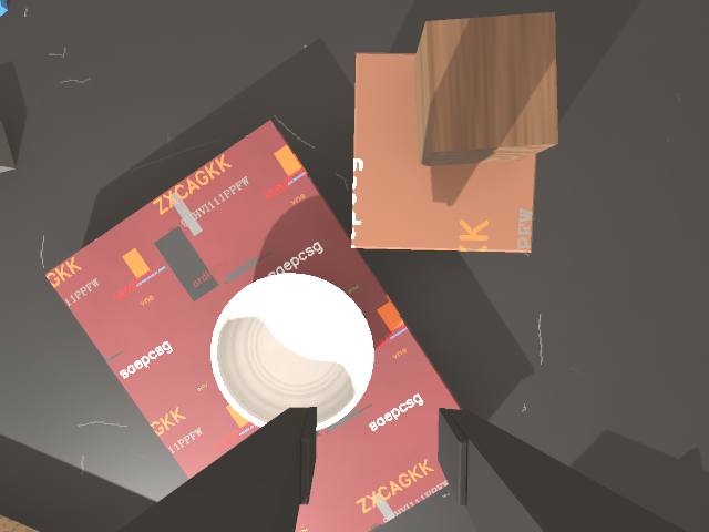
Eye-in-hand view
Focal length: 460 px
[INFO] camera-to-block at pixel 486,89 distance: 5 inches.
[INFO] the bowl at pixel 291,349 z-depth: 10 inches.
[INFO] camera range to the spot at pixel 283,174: 9 inches.
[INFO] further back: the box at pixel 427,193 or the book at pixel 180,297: The book.
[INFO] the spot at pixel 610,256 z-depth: 10 inches.
